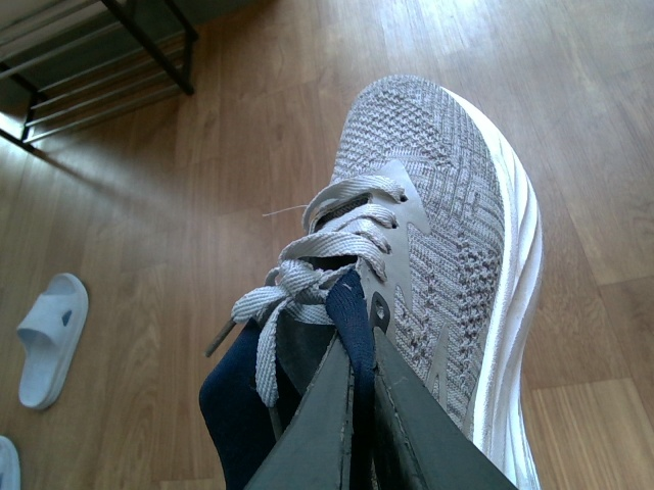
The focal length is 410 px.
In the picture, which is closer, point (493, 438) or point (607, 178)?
point (493, 438)

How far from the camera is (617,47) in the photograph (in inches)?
23.75

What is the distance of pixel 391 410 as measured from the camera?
69 millimetres

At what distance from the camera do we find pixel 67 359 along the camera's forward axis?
2.455ft

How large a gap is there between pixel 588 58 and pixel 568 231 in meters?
0.289

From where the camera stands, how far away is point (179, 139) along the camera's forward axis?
85.8 cm

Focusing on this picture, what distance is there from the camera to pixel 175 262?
737 mm

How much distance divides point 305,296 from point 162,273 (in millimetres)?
695

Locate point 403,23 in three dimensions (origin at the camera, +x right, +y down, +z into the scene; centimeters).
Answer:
(14.5, -43.1, 77.0)

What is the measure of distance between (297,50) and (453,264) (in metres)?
0.826

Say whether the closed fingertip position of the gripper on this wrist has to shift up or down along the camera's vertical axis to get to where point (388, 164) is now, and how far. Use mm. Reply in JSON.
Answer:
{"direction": "up", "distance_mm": 58}

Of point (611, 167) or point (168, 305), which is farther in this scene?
point (168, 305)

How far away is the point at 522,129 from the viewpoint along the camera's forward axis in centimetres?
60.0

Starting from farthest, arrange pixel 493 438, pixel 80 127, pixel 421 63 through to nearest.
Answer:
pixel 80 127, pixel 421 63, pixel 493 438

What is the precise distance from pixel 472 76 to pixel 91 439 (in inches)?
34.39

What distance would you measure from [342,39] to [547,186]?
0.498 metres

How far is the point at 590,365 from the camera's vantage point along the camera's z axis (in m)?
0.475

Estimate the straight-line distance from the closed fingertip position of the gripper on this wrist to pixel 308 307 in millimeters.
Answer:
16

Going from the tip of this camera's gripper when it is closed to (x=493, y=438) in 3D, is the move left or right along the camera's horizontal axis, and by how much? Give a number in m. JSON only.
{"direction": "right", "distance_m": 0.039}

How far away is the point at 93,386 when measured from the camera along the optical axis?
708mm

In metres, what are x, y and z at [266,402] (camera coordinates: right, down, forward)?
(-0.015, 0.038, 0.101)

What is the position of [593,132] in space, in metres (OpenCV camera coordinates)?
(0.374, -0.166, 0.566)

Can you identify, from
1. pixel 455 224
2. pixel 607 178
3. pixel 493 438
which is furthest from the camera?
pixel 607 178

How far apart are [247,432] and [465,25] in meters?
0.803

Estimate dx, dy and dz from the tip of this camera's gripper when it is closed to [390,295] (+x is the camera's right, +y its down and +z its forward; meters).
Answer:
(0.011, -0.009, 0.019)

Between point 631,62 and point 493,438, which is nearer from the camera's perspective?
point 493,438

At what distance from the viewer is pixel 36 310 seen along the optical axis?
786mm
